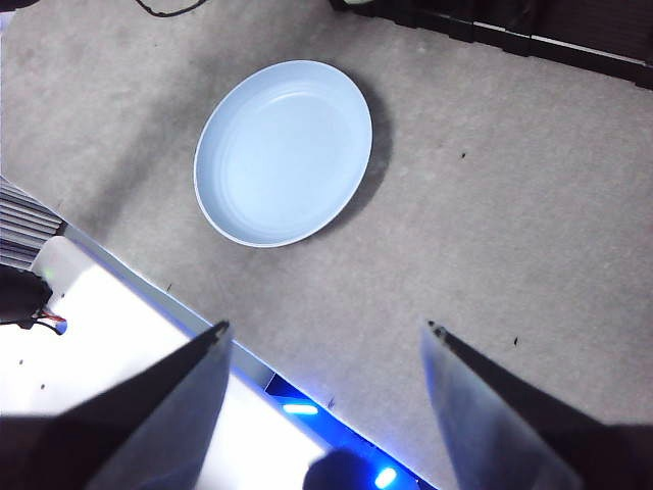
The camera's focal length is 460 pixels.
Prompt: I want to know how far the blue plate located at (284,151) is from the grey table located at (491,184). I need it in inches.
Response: 8.4 inches

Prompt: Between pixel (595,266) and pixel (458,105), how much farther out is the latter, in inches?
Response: 2.9 inches

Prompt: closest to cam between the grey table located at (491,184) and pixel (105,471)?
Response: pixel (105,471)

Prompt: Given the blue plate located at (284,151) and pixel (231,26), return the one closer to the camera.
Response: the blue plate located at (284,151)

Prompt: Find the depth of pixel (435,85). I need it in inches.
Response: 17.4 inches

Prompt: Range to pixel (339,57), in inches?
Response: 19.4 inches

